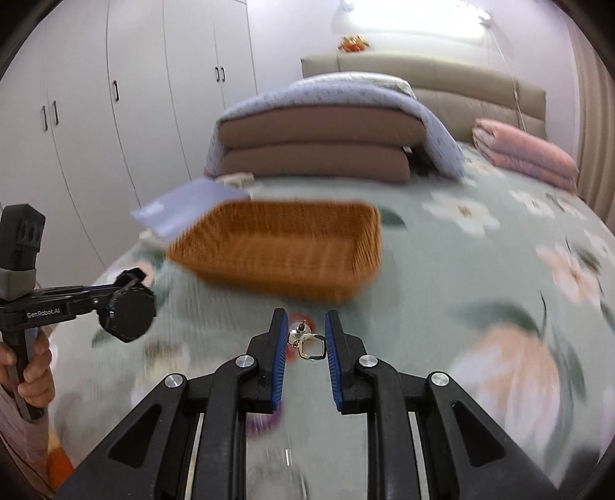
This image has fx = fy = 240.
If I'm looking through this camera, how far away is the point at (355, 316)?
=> The camera is 0.265 meters from the point at (355, 316).
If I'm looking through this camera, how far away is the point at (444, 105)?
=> The camera is 1.104 meters from the point at (444, 105).
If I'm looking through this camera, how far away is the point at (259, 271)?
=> The camera is 0.247 meters from the point at (259, 271).
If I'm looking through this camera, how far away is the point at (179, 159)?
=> The camera is 1.203 meters from the point at (179, 159).
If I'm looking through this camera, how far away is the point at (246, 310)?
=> The camera is 0.287 meters from the point at (246, 310).
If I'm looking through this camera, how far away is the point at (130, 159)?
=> The camera is 0.894 meters from the point at (130, 159).
